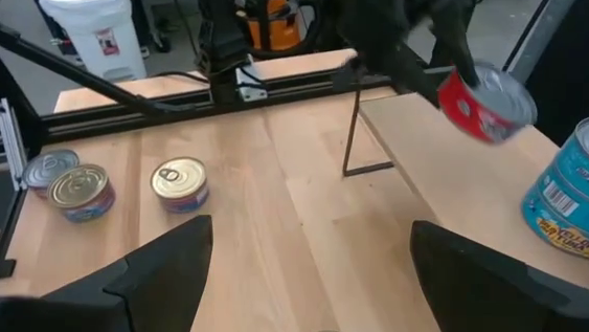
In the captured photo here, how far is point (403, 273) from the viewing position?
0.450 meters

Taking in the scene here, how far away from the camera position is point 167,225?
499 mm

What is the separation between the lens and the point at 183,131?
65.3cm

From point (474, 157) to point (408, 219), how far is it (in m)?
0.152

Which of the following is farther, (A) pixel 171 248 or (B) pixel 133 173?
(B) pixel 133 173

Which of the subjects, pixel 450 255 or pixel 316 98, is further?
pixel 316 98

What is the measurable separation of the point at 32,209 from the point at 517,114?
65.7 centimetres

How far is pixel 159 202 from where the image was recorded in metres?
0.529

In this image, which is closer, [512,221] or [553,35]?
[512,221]

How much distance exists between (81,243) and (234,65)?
1.300ft

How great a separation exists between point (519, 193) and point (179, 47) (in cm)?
274.0

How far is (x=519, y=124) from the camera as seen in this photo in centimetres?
29.7

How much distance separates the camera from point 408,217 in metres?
0.515

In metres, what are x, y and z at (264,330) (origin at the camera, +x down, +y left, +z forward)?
(0.196, 0.036, 0.396)

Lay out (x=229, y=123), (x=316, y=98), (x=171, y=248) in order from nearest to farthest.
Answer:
(x=171, y=248), (x=229, y=123), (x=316, y=98)

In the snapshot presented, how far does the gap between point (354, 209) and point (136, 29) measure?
2.515m

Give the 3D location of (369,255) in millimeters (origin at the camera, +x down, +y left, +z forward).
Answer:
(123, -104, 469)

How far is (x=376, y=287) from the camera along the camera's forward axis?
1.430 feet

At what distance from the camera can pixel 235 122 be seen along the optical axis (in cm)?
67.5

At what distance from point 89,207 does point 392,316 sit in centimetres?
44.5

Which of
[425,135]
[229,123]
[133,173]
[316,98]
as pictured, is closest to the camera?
[425,135]

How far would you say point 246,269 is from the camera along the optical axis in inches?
17.74

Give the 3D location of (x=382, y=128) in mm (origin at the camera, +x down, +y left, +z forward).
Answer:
(-48, -111, 432)
